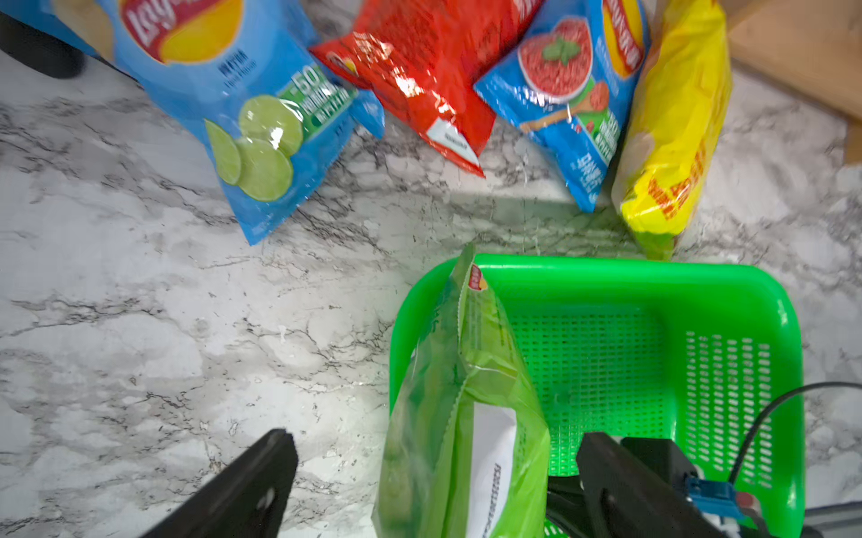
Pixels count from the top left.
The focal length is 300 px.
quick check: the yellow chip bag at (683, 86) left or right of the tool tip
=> right
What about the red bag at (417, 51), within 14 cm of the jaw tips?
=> no
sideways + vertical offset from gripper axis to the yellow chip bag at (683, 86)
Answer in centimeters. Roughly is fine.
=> right 21, up 11
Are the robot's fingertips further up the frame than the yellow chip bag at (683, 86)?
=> no
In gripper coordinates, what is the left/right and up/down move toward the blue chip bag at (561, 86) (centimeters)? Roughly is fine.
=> right 11, up 11
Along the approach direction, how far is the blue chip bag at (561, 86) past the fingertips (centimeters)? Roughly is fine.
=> 23
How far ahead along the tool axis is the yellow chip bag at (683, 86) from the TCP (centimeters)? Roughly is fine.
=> 23
